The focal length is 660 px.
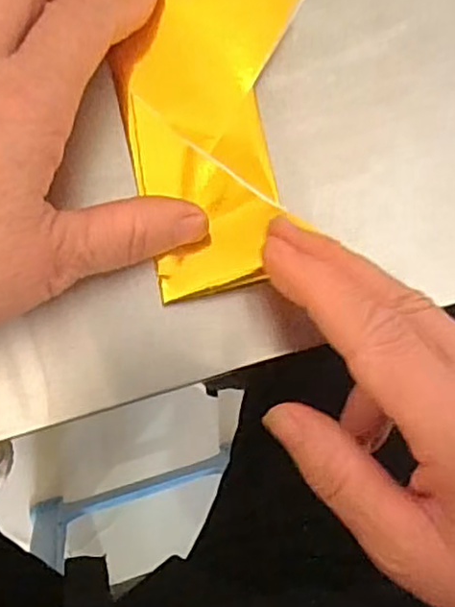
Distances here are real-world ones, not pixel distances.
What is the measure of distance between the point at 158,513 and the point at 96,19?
0.831 m

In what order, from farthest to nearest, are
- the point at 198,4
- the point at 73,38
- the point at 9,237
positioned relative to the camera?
the point at 198,4 → the point at 73,38 → the point at 9,237

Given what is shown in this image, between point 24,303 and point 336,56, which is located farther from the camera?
point 336,56

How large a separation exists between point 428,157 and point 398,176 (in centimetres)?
1.4

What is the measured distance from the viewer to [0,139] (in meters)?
0.199

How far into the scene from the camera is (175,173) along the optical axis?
0.831ft

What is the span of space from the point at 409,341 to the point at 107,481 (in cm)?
85.1

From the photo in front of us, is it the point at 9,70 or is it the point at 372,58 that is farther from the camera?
the point at 372,58

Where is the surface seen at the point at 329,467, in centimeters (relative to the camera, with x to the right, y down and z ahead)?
(3.3, 5.4, 21.3)

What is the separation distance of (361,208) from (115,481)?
2.655 ft

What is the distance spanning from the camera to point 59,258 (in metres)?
0.217

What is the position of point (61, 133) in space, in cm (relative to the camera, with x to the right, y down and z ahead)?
(-5.2, -5.2, 21.5)

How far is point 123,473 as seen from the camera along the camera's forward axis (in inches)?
38.66

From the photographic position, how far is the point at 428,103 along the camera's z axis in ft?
0.880

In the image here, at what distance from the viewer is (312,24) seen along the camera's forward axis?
270 millimetres

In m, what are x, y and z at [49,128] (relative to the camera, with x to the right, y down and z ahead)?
(-0.055, -0.052, 0.210)

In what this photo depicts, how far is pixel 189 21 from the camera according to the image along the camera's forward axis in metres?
0.258

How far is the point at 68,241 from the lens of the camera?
21.7 centimetres

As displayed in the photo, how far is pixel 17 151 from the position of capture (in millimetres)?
201

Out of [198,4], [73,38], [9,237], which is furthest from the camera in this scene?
[198,4]

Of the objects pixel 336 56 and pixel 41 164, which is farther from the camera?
pixel 336 56

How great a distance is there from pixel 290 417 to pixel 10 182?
113 mm

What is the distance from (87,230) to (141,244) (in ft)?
0.068
